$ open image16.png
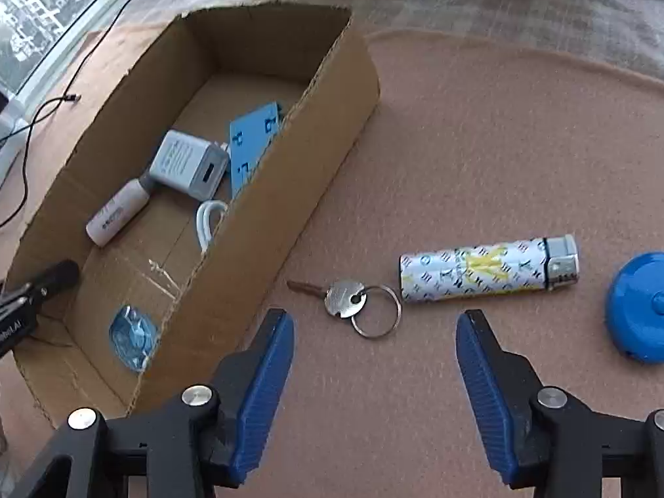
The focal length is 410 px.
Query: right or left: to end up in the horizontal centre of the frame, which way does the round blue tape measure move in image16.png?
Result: left
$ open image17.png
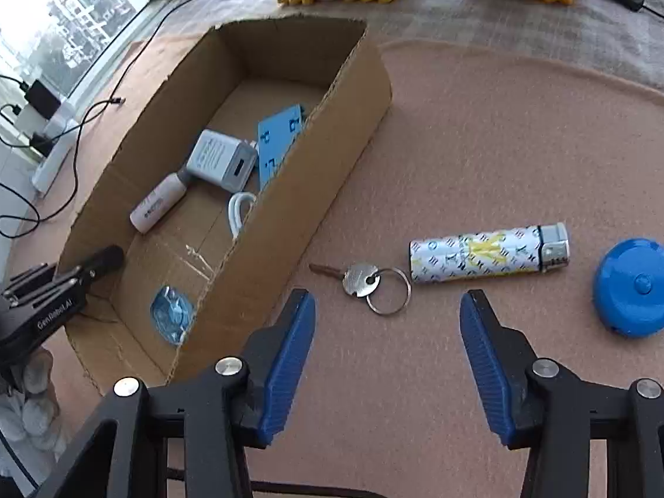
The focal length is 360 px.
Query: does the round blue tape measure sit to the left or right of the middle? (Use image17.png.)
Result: right
